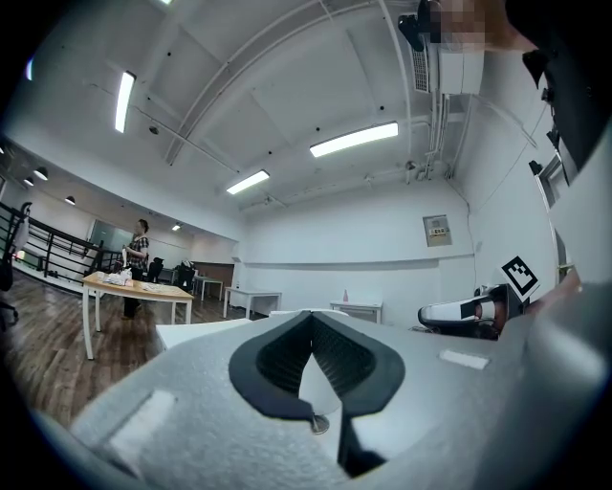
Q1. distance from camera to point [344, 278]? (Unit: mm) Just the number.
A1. 2569

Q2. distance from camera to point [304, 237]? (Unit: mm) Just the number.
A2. 3160

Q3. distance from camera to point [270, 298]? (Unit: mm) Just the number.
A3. 3249

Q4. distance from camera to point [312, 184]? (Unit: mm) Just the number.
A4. 3104

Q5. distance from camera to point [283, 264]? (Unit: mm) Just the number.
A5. 3333

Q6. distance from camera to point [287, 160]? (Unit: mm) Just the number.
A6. 2558

